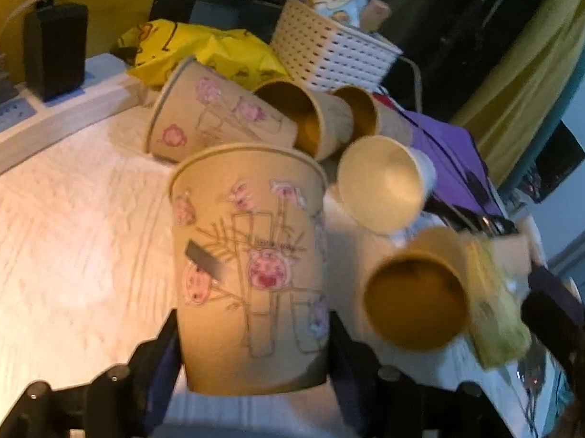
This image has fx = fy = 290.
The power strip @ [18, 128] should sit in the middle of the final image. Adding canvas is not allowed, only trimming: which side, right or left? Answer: Right
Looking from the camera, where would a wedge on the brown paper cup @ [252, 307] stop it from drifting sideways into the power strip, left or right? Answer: Left
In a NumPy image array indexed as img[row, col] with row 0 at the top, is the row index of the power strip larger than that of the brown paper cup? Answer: No
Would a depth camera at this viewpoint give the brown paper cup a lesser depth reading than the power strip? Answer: Yes
